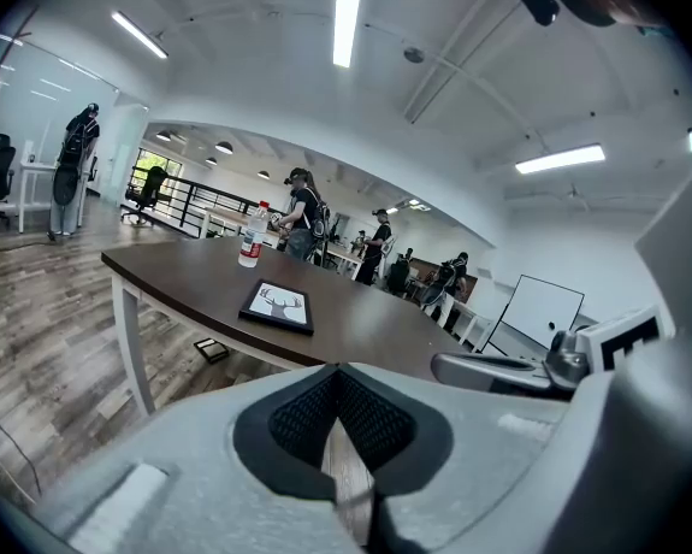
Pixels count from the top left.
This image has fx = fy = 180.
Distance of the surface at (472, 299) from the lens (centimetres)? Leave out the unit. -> 353
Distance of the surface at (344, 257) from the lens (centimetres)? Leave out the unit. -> 279
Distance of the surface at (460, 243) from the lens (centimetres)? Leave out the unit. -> 428
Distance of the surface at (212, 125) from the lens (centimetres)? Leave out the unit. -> 222
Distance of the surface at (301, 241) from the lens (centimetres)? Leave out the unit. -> 184
